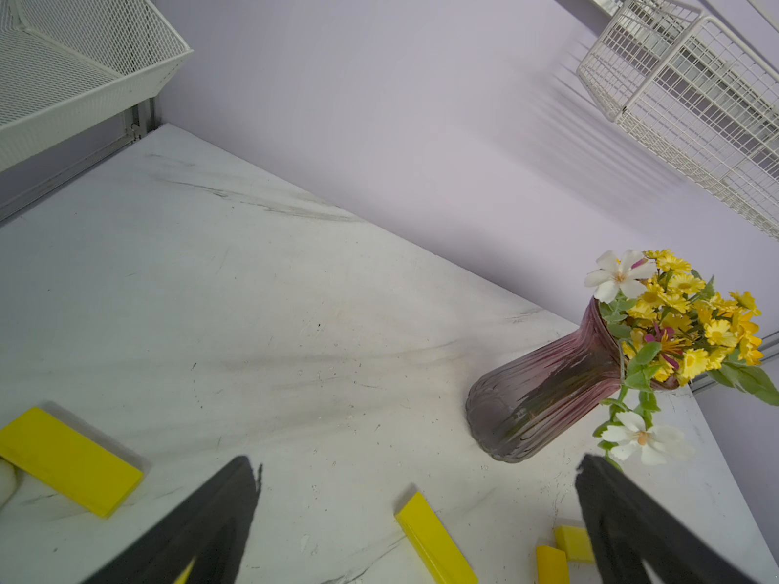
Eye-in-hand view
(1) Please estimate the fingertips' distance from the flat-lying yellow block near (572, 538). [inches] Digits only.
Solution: 16.3
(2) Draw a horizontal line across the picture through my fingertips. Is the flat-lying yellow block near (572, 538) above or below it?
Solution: below
